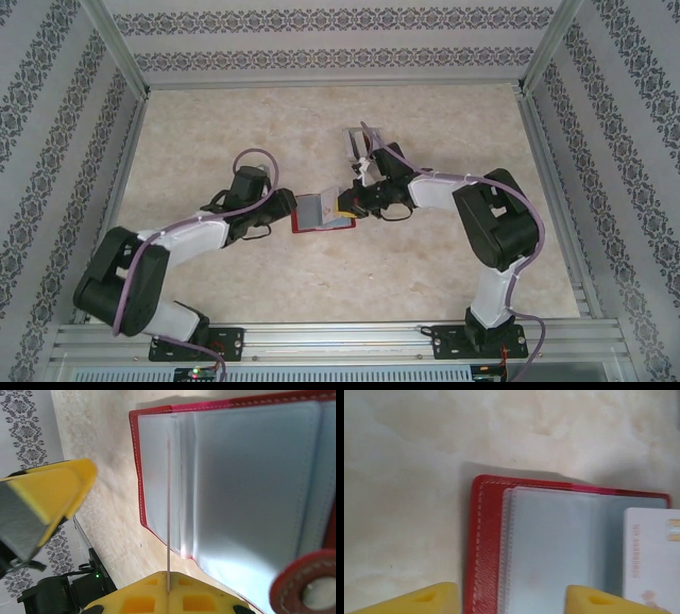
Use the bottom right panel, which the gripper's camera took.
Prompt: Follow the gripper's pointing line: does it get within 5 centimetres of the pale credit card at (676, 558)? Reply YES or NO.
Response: NO

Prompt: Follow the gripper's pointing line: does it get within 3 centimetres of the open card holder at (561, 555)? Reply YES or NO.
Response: NO

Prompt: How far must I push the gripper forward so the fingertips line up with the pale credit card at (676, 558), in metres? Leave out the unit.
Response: 0.053

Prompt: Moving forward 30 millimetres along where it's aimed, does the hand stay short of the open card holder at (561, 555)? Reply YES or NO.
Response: YES

